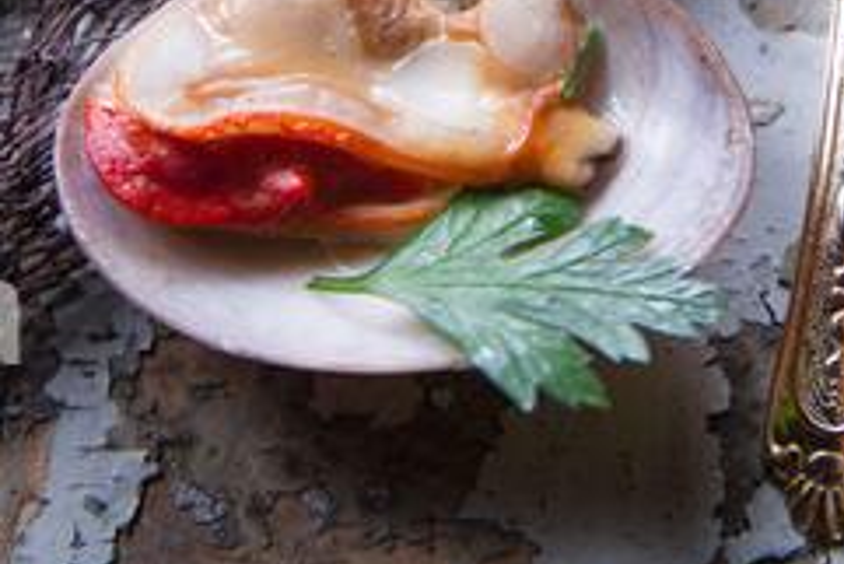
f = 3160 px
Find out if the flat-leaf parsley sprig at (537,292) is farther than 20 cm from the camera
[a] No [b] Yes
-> [b] Yes
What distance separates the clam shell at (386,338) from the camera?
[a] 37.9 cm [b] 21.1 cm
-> [a] 37.9 cm
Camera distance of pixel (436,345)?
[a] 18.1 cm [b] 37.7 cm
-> [b] 37.7 cm
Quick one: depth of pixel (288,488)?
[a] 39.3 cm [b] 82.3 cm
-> [a] 39.3 cm
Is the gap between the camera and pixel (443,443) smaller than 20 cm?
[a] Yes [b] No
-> [b] No
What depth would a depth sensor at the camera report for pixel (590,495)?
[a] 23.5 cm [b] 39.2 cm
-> [b] 39.2 cm
